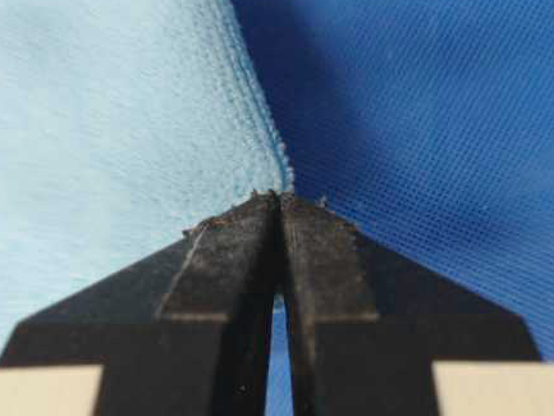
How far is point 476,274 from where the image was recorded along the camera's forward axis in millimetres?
187

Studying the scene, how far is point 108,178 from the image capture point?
18.2cm

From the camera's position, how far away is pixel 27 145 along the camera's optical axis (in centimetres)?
18.3

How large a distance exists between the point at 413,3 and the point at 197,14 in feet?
0.161

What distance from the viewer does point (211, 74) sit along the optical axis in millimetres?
180

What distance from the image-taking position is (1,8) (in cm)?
18.4

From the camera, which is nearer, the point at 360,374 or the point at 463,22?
the point at 360,374

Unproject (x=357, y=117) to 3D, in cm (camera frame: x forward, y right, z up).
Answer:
(18.9, 1.8, 2.1)

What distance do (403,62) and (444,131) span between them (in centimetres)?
1.8

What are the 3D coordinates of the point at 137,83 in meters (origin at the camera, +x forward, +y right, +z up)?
(0.181, -0.030, 0.027)

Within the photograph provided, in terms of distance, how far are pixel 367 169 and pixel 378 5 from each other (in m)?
0.037

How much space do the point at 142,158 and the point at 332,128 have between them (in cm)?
4.3

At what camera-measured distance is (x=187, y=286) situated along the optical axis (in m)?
0.097

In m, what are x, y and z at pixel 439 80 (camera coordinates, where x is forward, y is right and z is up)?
(0.187, 0.037, 0.029)

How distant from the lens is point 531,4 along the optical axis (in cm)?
18.4

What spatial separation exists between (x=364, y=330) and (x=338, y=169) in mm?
108

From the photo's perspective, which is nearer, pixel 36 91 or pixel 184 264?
pixel 184 264

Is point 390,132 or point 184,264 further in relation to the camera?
point 390,132

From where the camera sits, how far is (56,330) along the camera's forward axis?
0.082 m

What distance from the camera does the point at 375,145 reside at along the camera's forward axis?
0.618 feet

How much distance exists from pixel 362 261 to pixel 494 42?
0.099m
